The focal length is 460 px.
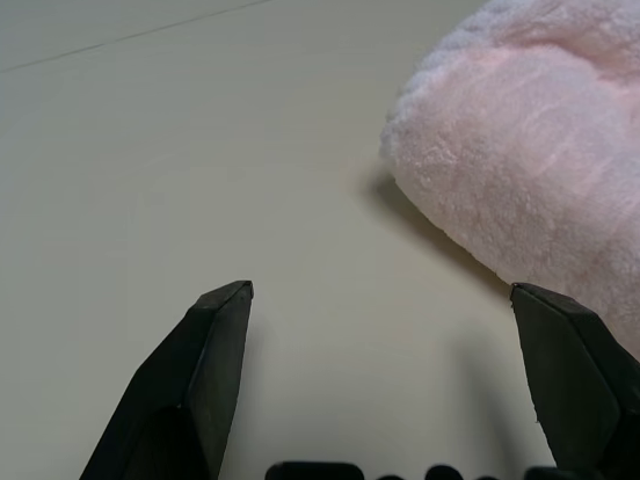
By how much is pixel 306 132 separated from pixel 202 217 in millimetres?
78

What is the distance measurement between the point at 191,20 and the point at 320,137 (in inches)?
7.54

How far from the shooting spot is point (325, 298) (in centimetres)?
17.2

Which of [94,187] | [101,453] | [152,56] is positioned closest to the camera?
[101,453]

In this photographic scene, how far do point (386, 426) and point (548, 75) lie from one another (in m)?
0.13

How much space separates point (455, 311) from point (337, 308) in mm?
43

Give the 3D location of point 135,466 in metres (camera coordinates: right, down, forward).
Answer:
(-0.027, 0.034, 0.068)

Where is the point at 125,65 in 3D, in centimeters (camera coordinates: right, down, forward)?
(-12.8, -11.5, 31.1)

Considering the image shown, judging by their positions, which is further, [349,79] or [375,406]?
[349,79]

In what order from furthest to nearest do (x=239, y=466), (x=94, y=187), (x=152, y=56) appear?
(x=152, y=56) → (x=94, y=187) → (x=239, y=466)

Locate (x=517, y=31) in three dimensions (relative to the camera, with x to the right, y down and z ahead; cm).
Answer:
(7.1, -7.4, 16.3)

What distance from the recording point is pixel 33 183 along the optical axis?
228 mm

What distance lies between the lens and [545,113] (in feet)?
0.50

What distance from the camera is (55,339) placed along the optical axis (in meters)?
0.17

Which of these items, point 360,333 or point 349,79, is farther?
point 349,79

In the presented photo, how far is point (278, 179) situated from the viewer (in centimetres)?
22.2

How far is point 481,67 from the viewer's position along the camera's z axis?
0.16 meters

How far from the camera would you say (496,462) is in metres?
0.13

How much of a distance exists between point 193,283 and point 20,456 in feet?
0.24

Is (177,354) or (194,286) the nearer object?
(177,354)

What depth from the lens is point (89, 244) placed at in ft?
0.65

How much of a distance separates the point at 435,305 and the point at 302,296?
5.0 cm

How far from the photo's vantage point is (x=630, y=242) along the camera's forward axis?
0.423 feet
